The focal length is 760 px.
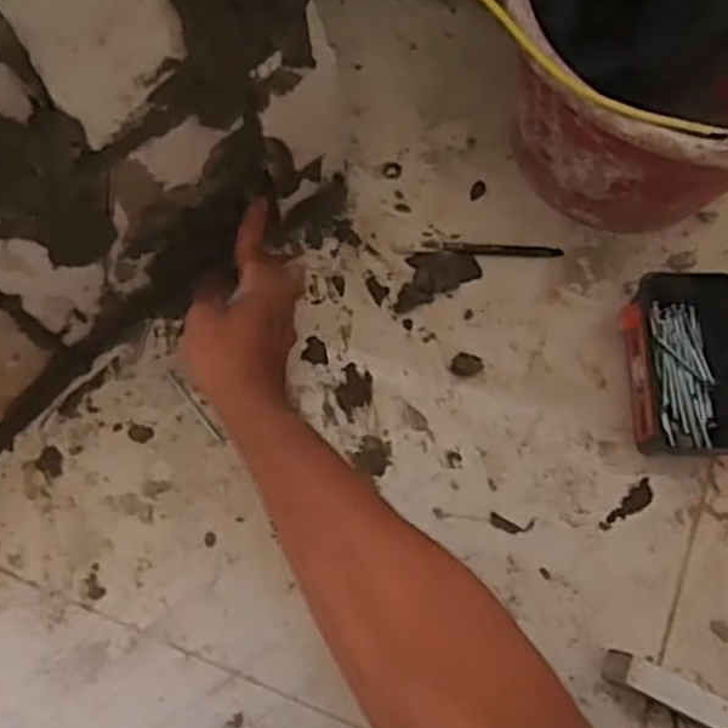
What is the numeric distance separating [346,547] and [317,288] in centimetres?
29.0

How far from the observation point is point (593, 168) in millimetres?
573

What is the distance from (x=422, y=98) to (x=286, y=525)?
43.3 centimetres

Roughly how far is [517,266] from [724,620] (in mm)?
319

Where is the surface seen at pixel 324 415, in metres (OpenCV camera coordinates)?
(-0.032, 0.041, 0.618)

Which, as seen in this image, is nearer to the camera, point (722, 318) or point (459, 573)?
point (459, 573)

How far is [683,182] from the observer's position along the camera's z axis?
55.2 centimetres

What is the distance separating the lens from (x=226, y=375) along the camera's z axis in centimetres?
46.4

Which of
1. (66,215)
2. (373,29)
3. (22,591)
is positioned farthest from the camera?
(373,29)

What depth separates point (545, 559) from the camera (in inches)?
23.33

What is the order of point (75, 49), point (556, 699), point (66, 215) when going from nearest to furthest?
point (556, 699) < point (75, 49) < point (66, 215)

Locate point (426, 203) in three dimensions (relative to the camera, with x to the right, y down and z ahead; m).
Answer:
(0.055, -0.142, 0.673)

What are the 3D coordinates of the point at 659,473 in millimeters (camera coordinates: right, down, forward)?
(234, 87, 612)

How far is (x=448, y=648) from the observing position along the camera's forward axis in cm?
36.4

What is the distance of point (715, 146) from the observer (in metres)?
0.473

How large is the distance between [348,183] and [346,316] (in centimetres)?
12.2

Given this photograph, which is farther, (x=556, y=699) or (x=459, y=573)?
(x=459, y=573)

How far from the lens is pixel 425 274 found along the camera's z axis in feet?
2.089

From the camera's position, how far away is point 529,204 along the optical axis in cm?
68.1

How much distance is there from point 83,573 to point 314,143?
0.372 meters

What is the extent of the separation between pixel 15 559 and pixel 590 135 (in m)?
0.528

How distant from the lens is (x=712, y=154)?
47.5 centimetres

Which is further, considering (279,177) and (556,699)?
(279,177)
